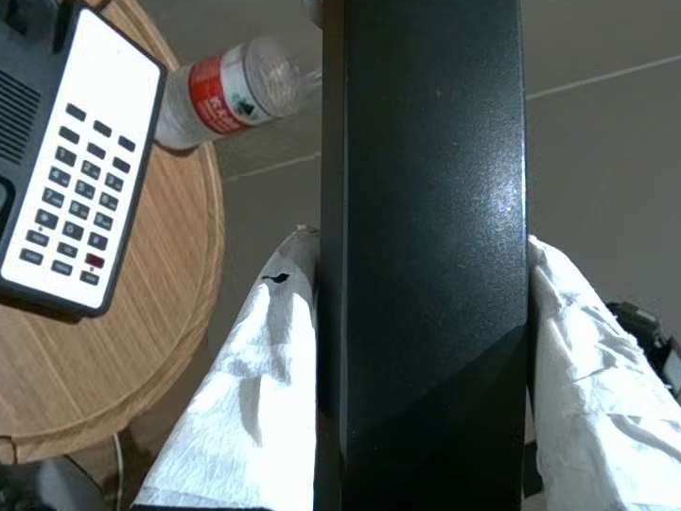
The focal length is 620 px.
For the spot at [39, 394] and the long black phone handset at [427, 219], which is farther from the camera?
The spot at [39, 394] sits farther back.
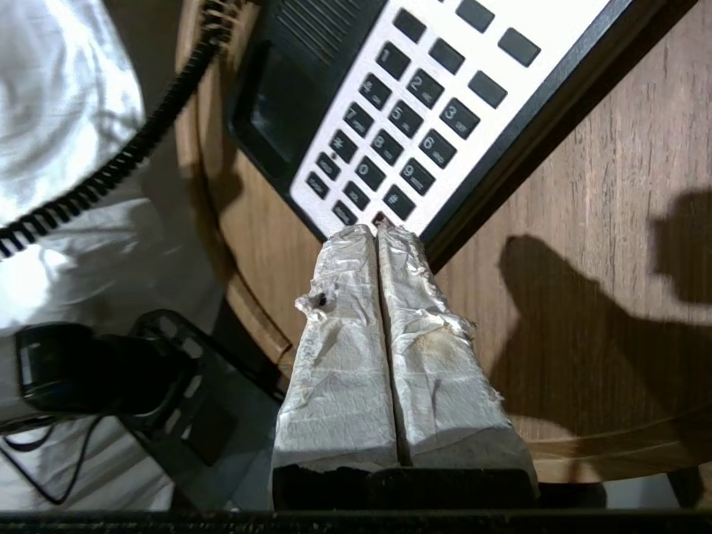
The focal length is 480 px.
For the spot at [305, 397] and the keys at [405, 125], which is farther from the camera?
The keys at [405, 125] sits farther back.
